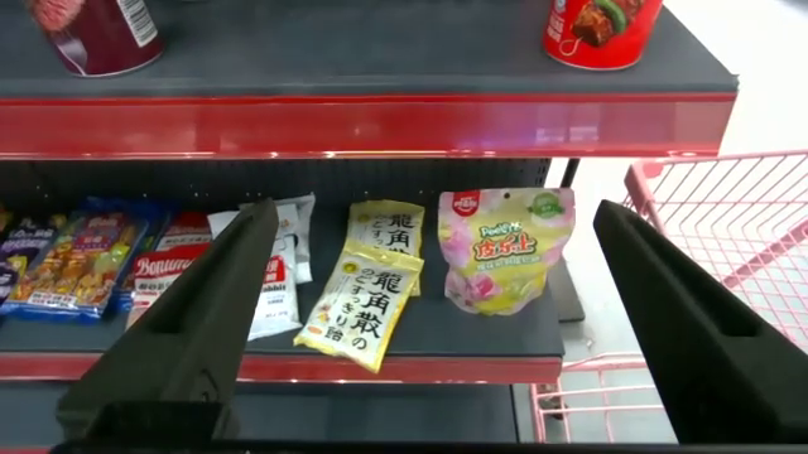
Would the robot find the pink-and-green pouch at <506, 246> too wide for its fingers, which open to 3 inches? True or false?

True

In terms of the image's left and right, which way does the yellow packet at <360, 296> go to reach the pink-and-green pouch at <506, 246>?

right

